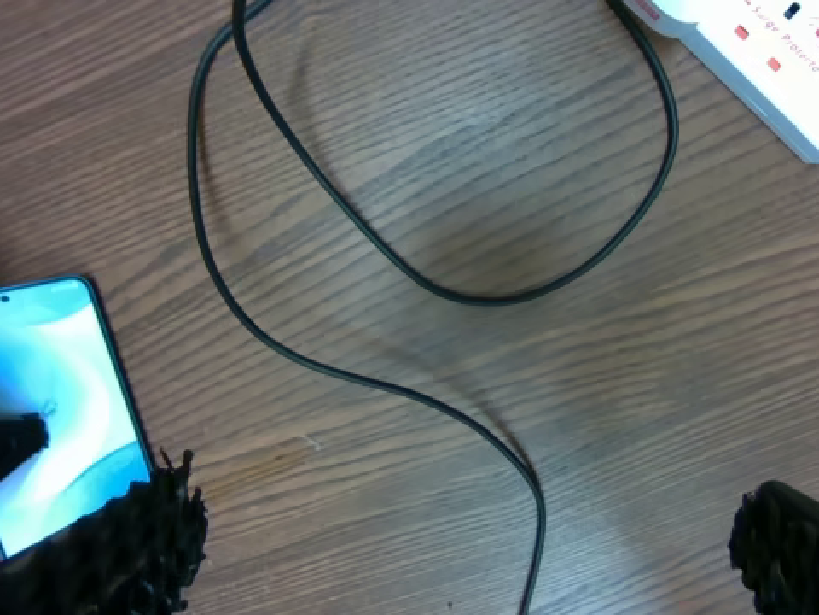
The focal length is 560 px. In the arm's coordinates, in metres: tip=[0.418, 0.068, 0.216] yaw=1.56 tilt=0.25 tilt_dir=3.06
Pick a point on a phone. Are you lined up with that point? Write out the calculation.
Phone: at (31, 364)
Going straight down, the gripper lands at: (477, 298)
Gap right in the picture ≈ -0.256 m
Gap up in the picture ≈ -0.039 m
Picture right, in the arm's axes = (cos(yaw), sin(yaw)) = (cos(1.56), sin(1.56)) = (0.011, 1.000)
Picture up, in the arm's axes = (-sin(yaw), cos(yaw)) = (-1.000, 0.011)
Move = gap right × picture right + gap up × picture up = -0.256 × (0.011, 1.000) + (-0.039) × (-1.000, 0.011) = (0.036, -0.256) m
Goal = tip + move = (0.418, 0.068) + (0.036, -0.256) = (0.454, -0.188) m
Length of the move = √(0.036² + (-0.256)²) = 0.259 m
Lined up (within 0.02 m)? 0.259 ≥ 0.02, so no
